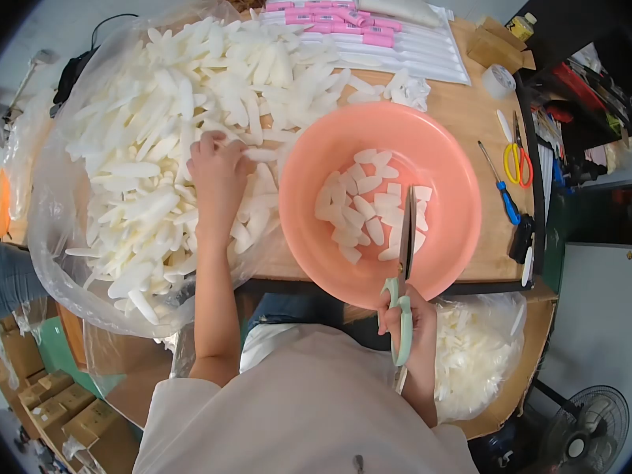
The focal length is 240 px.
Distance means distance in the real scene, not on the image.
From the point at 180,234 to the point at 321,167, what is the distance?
0.249 metres

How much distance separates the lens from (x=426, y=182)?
39.8 cm

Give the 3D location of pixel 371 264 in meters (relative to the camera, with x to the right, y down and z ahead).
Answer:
(0.096, 0.047, 0.410)

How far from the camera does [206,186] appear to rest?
28.0cm

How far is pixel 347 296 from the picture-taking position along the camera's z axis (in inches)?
13.04

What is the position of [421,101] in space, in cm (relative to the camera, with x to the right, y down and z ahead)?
(20.2, -26.6, 38.9)

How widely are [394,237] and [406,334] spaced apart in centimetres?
21.8

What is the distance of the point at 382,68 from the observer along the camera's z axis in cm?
39.3

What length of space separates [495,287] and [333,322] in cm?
35.8

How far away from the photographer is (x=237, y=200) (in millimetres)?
300

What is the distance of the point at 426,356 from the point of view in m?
0.234

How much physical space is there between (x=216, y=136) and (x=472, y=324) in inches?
37.93

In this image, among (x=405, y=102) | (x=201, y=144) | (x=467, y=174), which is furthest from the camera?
(x=405, y=102)

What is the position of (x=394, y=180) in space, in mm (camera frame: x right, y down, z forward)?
(139, -101, 409)

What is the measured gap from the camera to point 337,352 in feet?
1.198

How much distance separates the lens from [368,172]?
1.354 feet

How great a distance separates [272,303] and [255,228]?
8.26 inches

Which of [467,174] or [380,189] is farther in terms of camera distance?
[380,189]

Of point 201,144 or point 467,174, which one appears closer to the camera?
point 201,144

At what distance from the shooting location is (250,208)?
1.231 ft

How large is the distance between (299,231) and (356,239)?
0.104 meters

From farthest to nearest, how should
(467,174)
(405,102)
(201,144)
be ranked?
(405,102) → (467,174) → (201,144)
